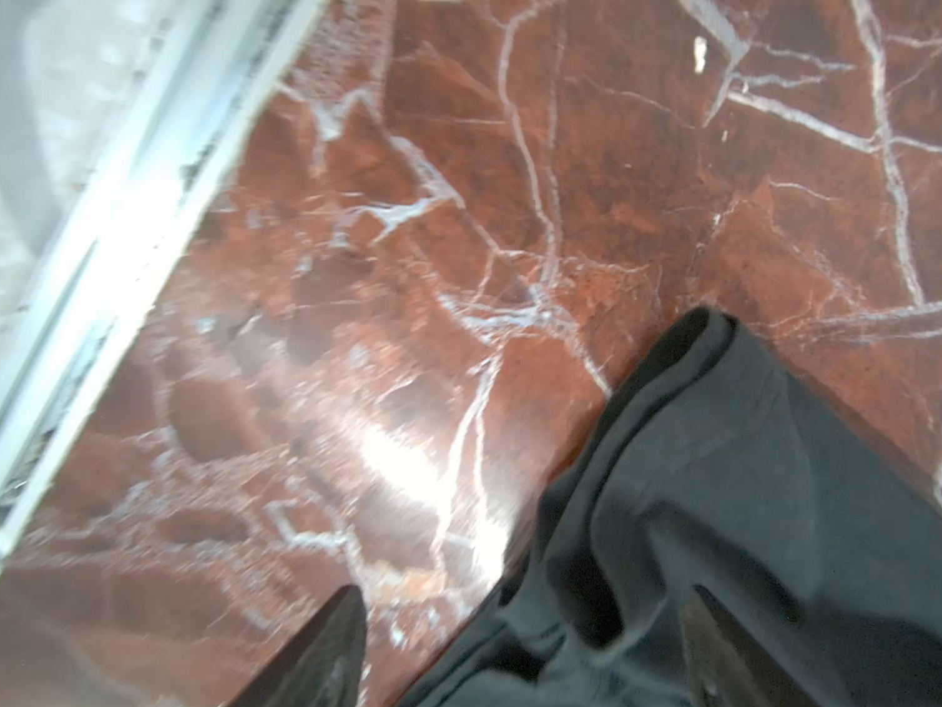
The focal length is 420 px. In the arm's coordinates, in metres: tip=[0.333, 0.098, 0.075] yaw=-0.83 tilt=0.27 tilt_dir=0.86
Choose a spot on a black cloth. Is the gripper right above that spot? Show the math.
Black cloth: at (902, 618)
Where the gripper would land: (528, 479)
Offset right in the picture: about 0.141 m
Offset up in the picture: about -0.048 m
Picture right, in the arm's axes = (cos(yaw), sin(yaw)) = (cos(-0.83), sin(-0.83)) = (0.675, -0.738)
Picture up, in the arm's axes = (-sin(yaw), cos(yaw)) = (0.738, 0.675)
Move = offset right * picture right + offset up * picture up = 0.141 * (0.675, -0.738) + (-0.048) * (0.738, 0.675) = (0.060, -0.136) m
Target = tip + move = (0.333, 0.098) + (0.060, -0.136) = (0.393, -0.038) m
Length of the move = sqrt(0.060^2 + (-0.136)^2) = 0.149 m
Lined up (within 0.02 m)? 0.149 >= 0.02, so no
